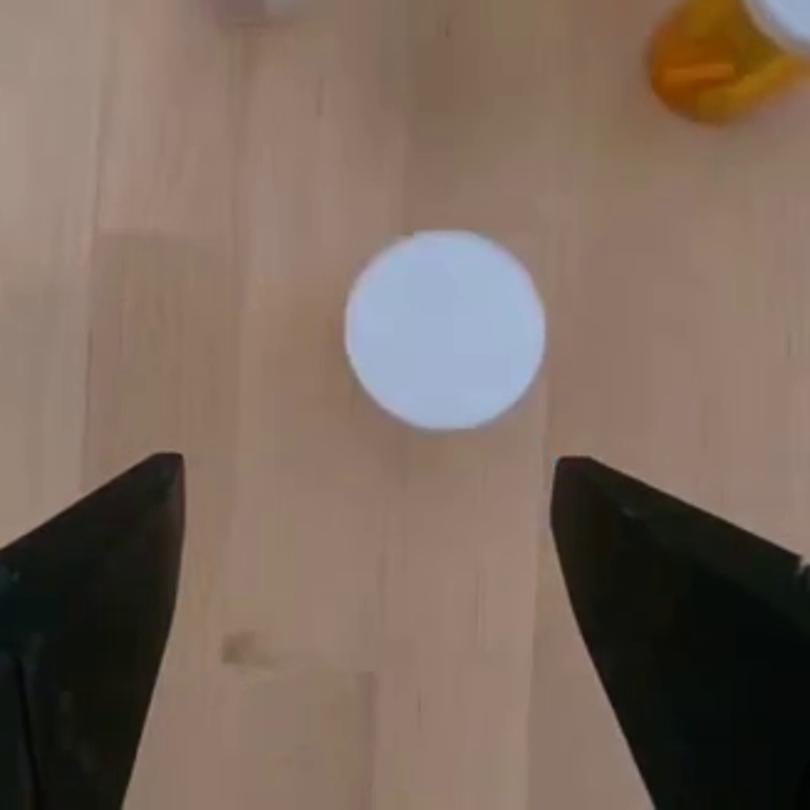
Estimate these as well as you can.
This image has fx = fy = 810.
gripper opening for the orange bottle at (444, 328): 4.3 centimeters
